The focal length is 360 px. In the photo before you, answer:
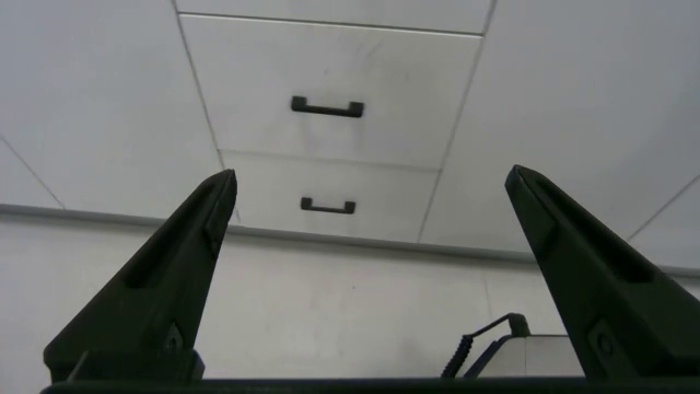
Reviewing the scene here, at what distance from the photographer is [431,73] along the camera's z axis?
1.560 feet

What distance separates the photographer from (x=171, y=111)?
1.836 ft

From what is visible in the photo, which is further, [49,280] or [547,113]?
[49,280]

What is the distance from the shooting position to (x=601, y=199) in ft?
2.09

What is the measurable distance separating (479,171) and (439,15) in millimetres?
262

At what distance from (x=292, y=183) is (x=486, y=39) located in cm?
38.1

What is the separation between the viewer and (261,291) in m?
0.78

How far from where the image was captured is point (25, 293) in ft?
2.47

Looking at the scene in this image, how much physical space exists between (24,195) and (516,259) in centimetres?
110.9

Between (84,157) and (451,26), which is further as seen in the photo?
(84,157)

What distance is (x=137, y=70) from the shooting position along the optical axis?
0.51 m

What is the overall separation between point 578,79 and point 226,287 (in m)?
0.73

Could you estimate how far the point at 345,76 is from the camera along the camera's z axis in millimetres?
489

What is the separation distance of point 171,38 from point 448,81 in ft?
1.22

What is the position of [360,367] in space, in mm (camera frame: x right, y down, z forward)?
(18, 310, 689)

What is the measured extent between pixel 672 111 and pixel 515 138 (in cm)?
20.4

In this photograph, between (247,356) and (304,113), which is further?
(247,356)

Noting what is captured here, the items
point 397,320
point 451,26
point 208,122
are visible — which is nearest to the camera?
point 451,26

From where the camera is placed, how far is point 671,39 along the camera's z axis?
42.7 cm

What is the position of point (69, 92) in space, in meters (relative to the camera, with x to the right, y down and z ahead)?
(-0.436, -0.174, 0.553)

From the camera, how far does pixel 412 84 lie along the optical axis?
49.0 cm

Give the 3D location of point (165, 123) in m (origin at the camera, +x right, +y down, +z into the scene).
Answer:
(-0.298, -0.131, 0.578)

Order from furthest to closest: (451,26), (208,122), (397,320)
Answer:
(397,320), (208,122), (451,26)
